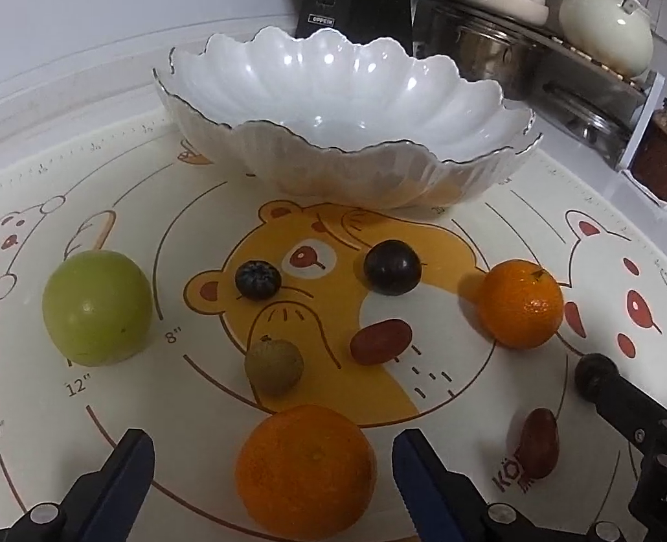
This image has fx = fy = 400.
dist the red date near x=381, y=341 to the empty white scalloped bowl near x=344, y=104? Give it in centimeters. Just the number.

27.1

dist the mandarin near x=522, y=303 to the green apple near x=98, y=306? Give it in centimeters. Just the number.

18.4

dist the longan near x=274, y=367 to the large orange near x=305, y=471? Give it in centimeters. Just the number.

5.0

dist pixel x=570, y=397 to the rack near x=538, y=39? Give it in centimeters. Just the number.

50.2

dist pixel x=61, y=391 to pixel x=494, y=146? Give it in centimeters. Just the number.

33.0

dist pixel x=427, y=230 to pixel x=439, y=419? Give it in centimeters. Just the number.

13.0

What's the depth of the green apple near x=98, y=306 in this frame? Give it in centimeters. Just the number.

12.9

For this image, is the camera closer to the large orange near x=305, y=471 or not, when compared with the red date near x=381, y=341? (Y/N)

Y

